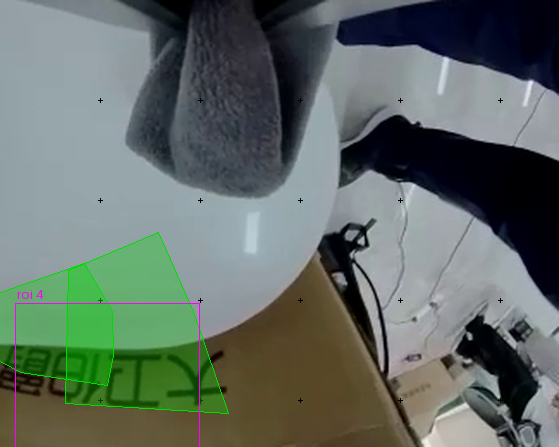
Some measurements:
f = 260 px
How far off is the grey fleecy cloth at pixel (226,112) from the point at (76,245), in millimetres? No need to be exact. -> That's roughly 168 mm.
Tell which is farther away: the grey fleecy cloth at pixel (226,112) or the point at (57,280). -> I'd go with the point at (57,280).
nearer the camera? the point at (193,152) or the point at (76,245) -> The point at (193,152) is closest.
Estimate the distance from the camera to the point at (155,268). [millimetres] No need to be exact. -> The point at (155,268) sits about 201 mm away.
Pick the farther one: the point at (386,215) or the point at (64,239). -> The point at (386,215) is further away.
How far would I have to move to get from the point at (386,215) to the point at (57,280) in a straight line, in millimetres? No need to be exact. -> That's roughly 918 mm.
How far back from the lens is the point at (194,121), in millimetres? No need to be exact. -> The point at (194,121) sits about 87 mm away.
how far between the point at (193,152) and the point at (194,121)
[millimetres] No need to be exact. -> Roughly 13 mm.
